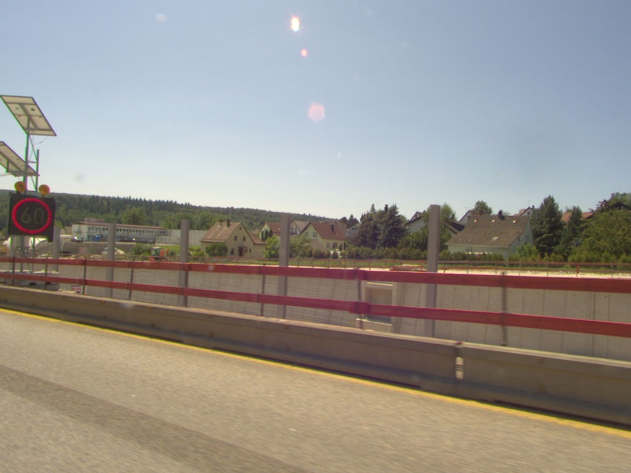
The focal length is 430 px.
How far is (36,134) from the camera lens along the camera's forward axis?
54.8 ft

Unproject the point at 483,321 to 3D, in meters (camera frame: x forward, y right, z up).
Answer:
(29.96, 12.17, -5.88)

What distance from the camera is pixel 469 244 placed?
201ft

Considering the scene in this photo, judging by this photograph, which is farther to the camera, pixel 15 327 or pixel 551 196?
pixel 551 196

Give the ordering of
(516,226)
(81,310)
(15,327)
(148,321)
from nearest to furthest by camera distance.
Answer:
1. (148,321)
2. (15,327)
3. (81,310)
4. (516,226)

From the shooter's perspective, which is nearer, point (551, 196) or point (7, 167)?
point (7, 167)

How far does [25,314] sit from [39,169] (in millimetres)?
8311

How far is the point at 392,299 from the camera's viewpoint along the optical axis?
33.6 metres

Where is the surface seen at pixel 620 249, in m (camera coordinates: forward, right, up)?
(48.55, 36.48, -1.52)

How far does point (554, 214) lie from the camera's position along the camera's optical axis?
226 ft

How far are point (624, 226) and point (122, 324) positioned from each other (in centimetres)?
5999

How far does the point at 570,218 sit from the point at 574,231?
1.92 m

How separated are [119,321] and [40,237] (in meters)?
10.1

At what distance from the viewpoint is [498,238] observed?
202ft

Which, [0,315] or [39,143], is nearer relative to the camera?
[0,315]

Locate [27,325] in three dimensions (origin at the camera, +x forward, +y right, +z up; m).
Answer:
(8.47, -5.45, -1.63)

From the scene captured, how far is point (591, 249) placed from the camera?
51.3 meters

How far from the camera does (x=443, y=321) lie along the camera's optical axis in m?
31.5

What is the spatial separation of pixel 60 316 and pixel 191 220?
7.78 m

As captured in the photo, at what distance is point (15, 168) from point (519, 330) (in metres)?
29.2

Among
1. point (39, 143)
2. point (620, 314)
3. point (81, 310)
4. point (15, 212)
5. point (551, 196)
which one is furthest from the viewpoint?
point (551, 196)

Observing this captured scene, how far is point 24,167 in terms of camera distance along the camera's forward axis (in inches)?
659

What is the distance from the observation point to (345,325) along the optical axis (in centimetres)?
3633
